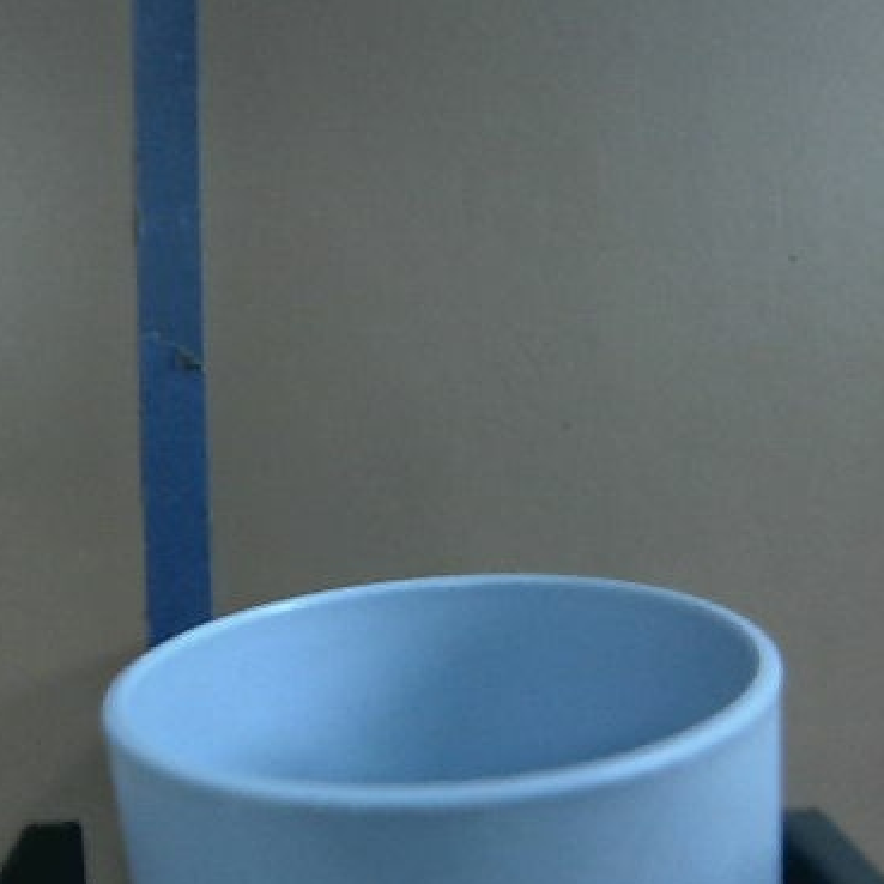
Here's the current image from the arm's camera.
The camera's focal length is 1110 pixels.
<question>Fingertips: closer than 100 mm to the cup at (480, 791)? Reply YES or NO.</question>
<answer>YES</answer>
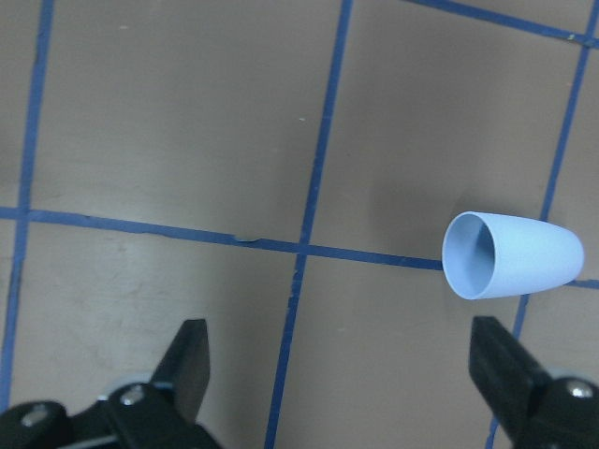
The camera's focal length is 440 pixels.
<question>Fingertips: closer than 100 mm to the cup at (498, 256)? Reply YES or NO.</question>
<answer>NO</answer>
